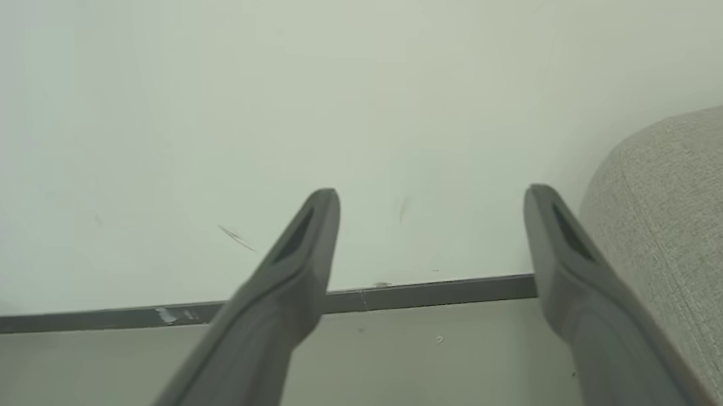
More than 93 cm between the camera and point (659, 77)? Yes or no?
no
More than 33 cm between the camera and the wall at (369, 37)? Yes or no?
yes
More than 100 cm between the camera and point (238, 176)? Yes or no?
no
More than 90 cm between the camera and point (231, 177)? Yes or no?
no
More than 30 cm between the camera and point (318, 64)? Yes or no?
yes
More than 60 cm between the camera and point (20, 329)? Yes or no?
yes
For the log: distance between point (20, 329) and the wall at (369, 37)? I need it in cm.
approx. 90.4 cm
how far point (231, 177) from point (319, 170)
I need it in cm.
approx. 12.2 cm
